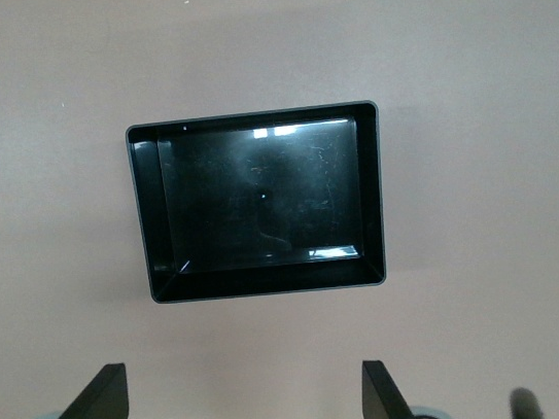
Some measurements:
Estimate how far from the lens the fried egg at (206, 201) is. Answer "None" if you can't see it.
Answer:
None
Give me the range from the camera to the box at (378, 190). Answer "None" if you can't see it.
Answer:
about 53.5 cm
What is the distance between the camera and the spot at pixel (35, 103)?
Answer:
about 59.8 cm
